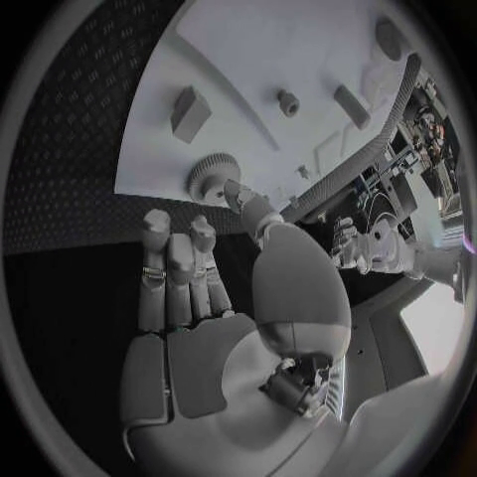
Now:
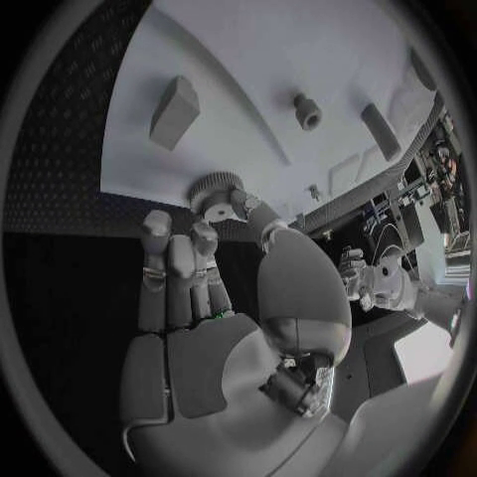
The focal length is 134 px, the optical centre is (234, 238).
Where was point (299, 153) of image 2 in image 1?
[286, 137]
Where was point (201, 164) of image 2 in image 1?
[205, 157]
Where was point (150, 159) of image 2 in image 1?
[162, 157]
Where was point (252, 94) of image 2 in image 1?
[246, 95]
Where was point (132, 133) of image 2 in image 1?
[148, 135]
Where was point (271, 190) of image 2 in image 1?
[265, 175]
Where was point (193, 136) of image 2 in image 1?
[199, 134]
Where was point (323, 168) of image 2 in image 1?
[308, 148]
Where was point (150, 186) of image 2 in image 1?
[160, 183]
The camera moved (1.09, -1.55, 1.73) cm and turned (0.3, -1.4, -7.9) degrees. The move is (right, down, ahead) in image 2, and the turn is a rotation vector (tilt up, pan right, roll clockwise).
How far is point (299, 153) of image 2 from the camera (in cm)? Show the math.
Same point in image 1: (286, 137)
Lens distortion: too large to triangulate
Depth by eye ~ 9.9 cm
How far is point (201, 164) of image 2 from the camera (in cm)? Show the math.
Same point in image 1: (205, 157)
Lens distortion: too large to triangulate
Depth by eye ~ 10.1 cm
